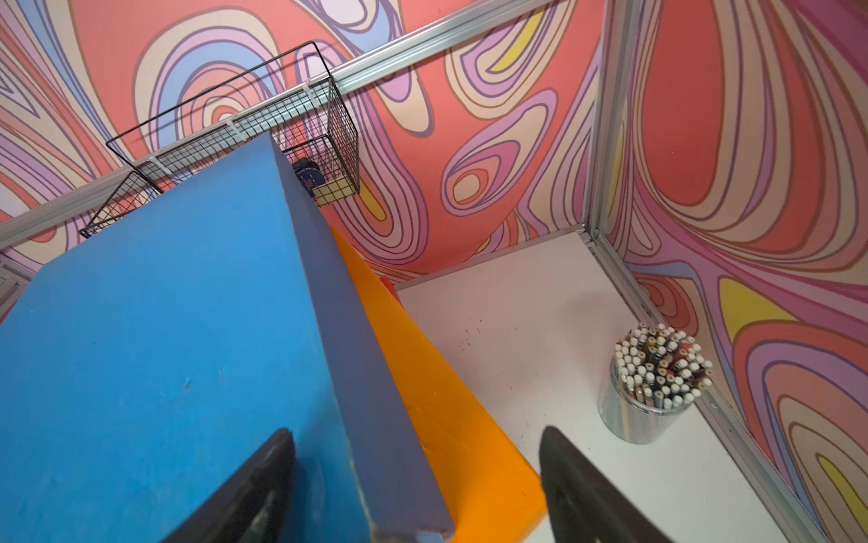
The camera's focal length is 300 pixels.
The remaining forward travel before the fingers are even with the blue lid at pixel (x=141, y=352) is 6.0 cm.
The side offset from the fingertips to the blue lid at pixel (x=141, y=352) works out to 14.7 cm left.
The left-right offset of the orange box at pixel (x=450, y=436) with respect to the end effector is 1.8 cm right.
The approach depth from the fingertips to the orange box at pixel (x=450, y=436) is about 7.1 cm.
